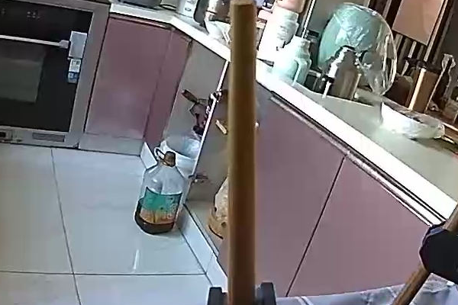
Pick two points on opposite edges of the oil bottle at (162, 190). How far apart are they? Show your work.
Real size ≈ 36.7 cm
Endpoints: (150, 234), (174, 151)
Apparent size = √((174 − 150)² + (234 − 151)²) = 86 px
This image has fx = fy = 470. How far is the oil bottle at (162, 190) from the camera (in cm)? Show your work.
Distance from the camera = focal length × real size ÷ apparent size = 470 × 36.7 ÷ 86 = 200.6 cm
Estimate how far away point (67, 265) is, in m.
1.61
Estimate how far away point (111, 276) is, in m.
1.65
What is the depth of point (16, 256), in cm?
155.1
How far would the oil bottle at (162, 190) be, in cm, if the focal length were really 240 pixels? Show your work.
Distance from the camera = focal length × real size ÷ apparent size = 240 × 36.7 ÷ 86 = 102.4 cm
